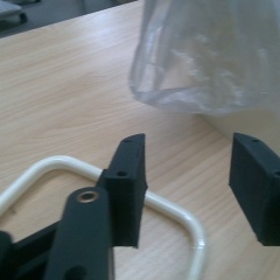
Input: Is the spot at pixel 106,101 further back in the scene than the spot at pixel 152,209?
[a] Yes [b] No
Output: a
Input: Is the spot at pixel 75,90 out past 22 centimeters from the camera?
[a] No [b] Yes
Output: b
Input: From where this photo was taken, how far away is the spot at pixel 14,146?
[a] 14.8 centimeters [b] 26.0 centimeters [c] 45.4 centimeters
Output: b
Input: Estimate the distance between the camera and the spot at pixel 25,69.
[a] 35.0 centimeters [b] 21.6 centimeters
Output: a
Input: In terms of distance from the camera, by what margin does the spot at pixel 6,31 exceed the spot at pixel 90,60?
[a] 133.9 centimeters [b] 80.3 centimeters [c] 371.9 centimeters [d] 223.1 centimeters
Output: a
